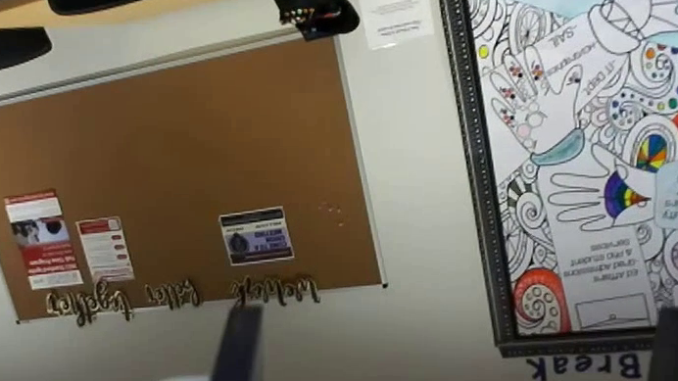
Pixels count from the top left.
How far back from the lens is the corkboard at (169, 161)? Approximately 3.08 metres.
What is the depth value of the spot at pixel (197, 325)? About 3.24 metres.
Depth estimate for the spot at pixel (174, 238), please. Close to 3.17 metres.
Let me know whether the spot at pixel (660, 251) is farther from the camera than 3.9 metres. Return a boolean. False
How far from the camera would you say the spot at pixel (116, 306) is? 3.34 metres, roughly.
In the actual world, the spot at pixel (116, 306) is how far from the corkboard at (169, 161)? About 0.79 metres.
